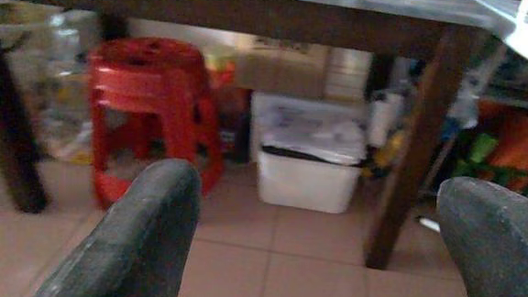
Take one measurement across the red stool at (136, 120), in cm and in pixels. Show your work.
Actual size ≈ 35.4 cm
Opposite edges: (93, 126), (215, 111)
Size in the image = √((215 − 93)² + (126 − 111)²) = 123 px
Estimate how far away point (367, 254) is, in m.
1.053
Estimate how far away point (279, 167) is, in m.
1.148
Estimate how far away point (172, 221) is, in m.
0.080
